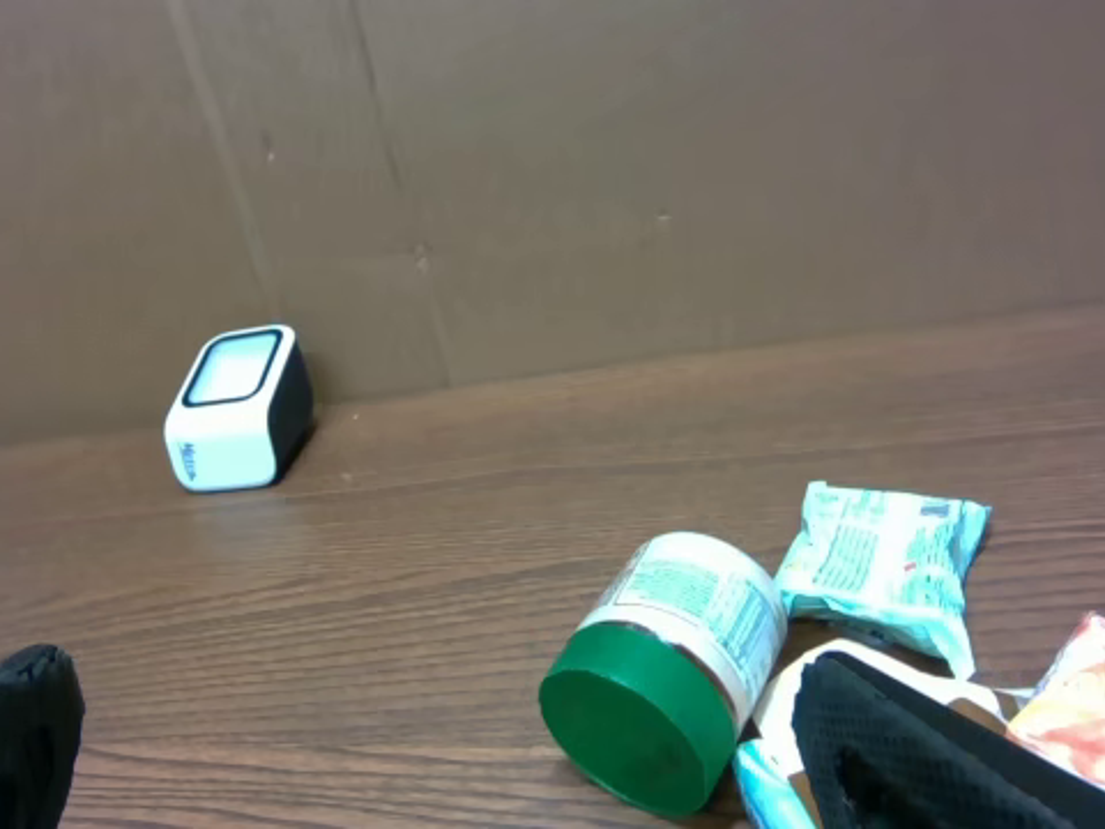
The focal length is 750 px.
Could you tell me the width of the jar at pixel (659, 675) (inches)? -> Approx. 2.5 in.
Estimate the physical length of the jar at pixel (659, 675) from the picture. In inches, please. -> Approx. 4.0 in.
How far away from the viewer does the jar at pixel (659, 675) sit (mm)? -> Approx. 244 mm.
